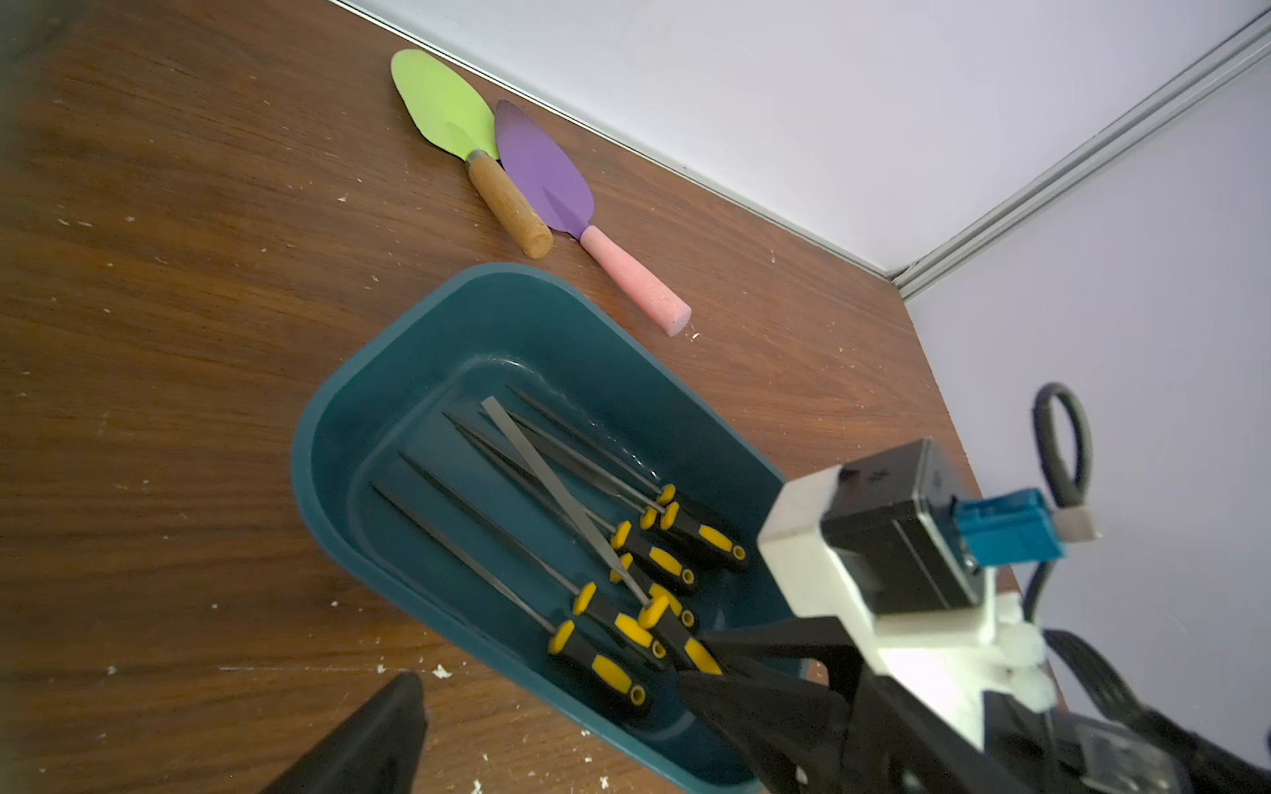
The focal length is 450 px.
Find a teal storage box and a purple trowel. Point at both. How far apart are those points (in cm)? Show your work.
Teal storage box: at (505, 326), depth ≈ 25.1 cm
Purple trowel: at (540, 167), depth ≈ 35.3 cm
Difference in the image plane ≈ 14.1 cm
Depth difference = 35.3 - 25.1 = 10.2 cm
Total distance = √(difference in the image plane² + depth difference²) = √(14.1² + 10.2²) = 17.4 cm
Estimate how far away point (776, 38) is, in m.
0.401
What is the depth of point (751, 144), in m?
0.486
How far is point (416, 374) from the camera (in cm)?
22.6
